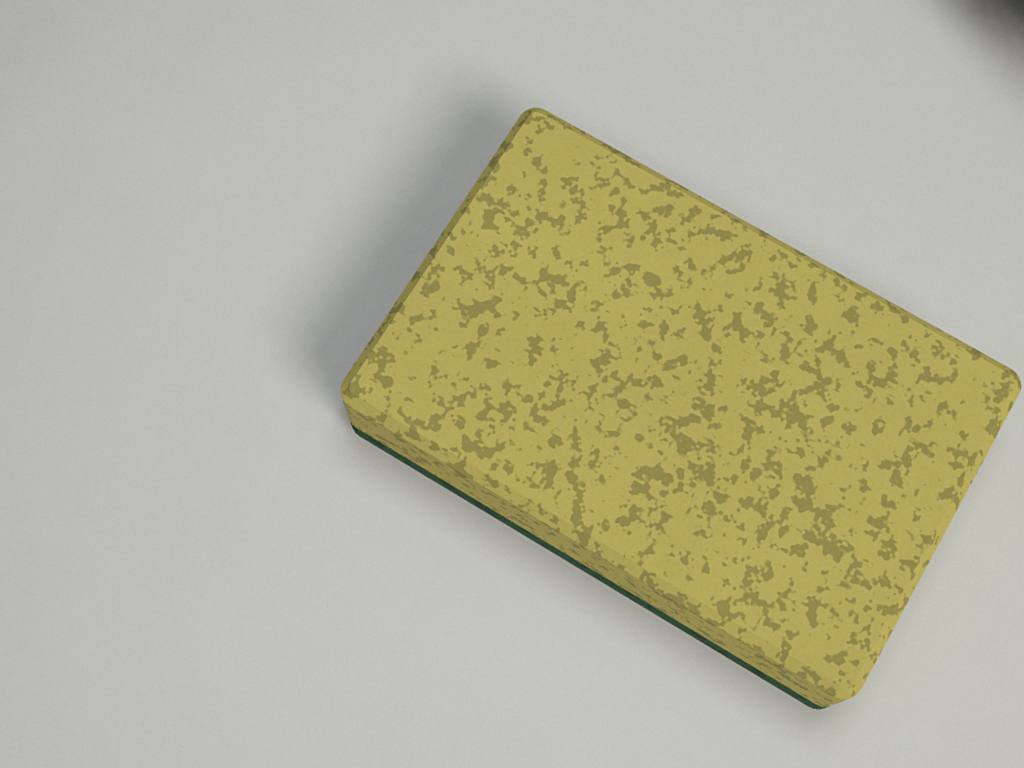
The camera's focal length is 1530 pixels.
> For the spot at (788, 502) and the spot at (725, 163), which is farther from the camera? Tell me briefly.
The spot at (725, 163) is more distant.
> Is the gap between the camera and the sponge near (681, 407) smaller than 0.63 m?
yes
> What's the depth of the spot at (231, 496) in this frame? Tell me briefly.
Its depth is about 0.319 m.
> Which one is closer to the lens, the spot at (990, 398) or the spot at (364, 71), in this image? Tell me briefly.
The closer one is the spot at (990, 398).
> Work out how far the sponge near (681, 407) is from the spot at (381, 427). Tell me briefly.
Roughly 0.058 m.
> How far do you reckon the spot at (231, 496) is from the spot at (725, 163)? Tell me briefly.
Somewhere around 0.130 m.
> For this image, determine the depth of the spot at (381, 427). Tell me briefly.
Depth: 0.299 m.
